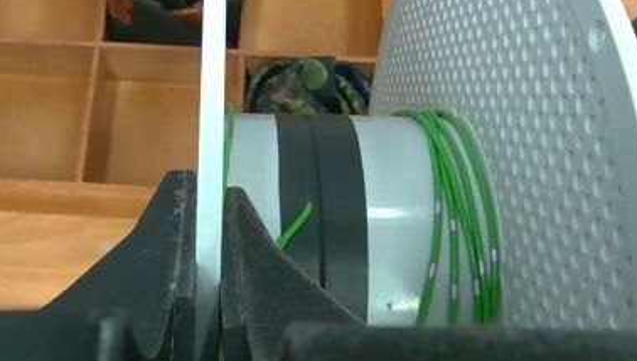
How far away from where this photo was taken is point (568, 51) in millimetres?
131

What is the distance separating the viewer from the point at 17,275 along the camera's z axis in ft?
1.318

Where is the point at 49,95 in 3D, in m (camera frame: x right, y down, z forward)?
(-0.166, -0.052, 0.430)

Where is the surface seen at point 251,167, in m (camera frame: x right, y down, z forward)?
(-0.015, -0.003, 0.160)

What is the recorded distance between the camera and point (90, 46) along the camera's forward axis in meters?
0.398

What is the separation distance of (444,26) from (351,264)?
69mm

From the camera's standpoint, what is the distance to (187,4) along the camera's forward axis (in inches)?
16.85

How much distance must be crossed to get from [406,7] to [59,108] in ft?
0.925

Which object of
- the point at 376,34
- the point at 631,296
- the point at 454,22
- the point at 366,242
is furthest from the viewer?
the point at 376,34

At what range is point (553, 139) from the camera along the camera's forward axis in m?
0.136

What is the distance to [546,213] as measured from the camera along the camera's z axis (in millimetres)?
139

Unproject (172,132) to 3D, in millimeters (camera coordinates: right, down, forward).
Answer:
(-89, -29, 437)

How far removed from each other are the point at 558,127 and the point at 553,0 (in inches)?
0.91

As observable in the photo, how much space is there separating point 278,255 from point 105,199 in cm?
29.9

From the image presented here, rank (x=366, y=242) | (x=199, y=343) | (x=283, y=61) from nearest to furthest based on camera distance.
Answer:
(x=199, y=343), (x=366, y=242), (x=283, y=61)

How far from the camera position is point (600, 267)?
123 mm

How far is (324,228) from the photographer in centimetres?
15.7

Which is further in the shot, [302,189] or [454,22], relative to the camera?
[454,22]

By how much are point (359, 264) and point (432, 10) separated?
0.075 m

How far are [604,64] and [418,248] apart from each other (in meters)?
0.057

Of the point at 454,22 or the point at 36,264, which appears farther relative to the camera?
the point at 36,264

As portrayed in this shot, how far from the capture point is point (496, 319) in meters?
0.155

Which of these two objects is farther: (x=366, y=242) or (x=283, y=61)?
(x=283, y=61)
